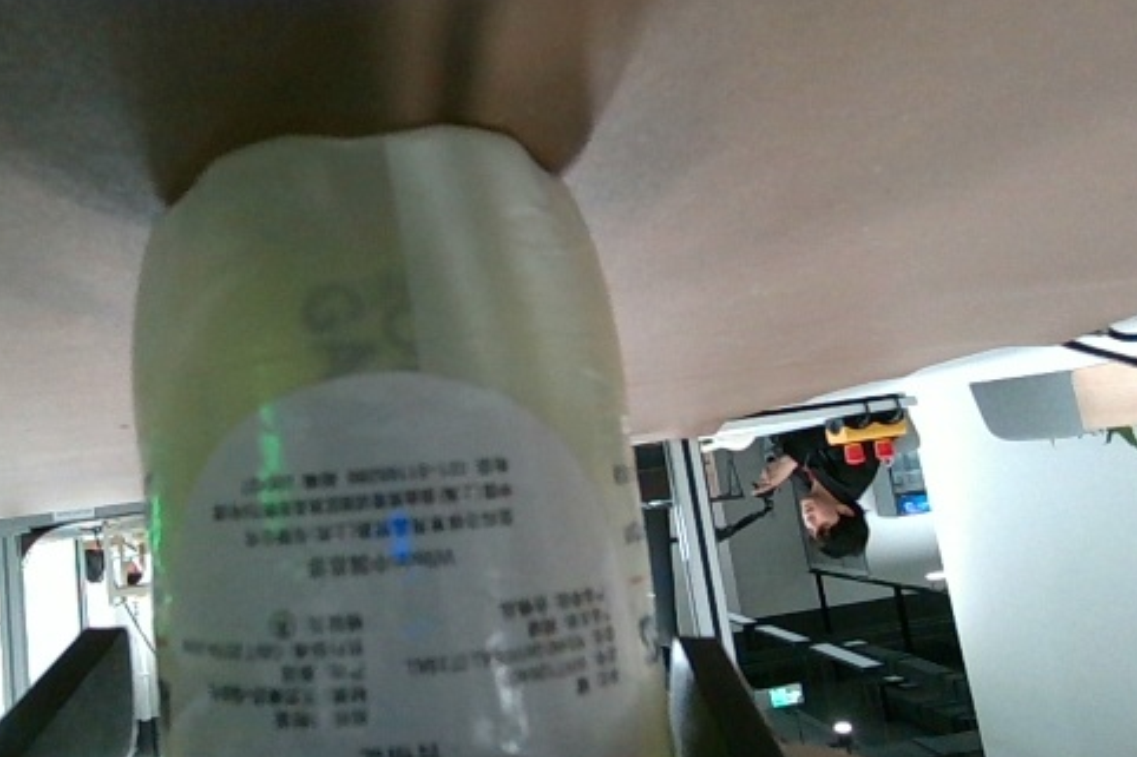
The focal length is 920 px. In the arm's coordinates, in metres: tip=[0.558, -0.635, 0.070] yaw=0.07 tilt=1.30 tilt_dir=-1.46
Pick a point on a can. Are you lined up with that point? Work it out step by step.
Can: pixel (385, 640)
Spot straight below the gripper: (350, 269)
Gap right in the image: about 0.005 m
Gap up in the image: about 0.069 m (as if seen from straight overhead; perspective puts the point's pixel below the landing spot)
Image right, in the arm's axes = (cos(yaw), sin(yaw)) = (cos(0.07), sin(0.07)) = (0.998, 0.070)
Image up, in the arm's axes = (-sin(yaw), cos(yaw)) = (-0.070, 0.998)
Move = gap right * image right + gap up * image up = 0.005 * (0.998, 0.070) + 0.069 * (-0.070, 0.998) = (0.000, 0.069) m
Goal = tip + move = (0.558, -0.635) + (0.000, 0.069) = (0.558, -0.566) m
Distance to move = sqrt(0.000^2 + 0.069^2) = 0.069 m
Lined up (within 0.02 m)? 0.069 >= 0.02, so no
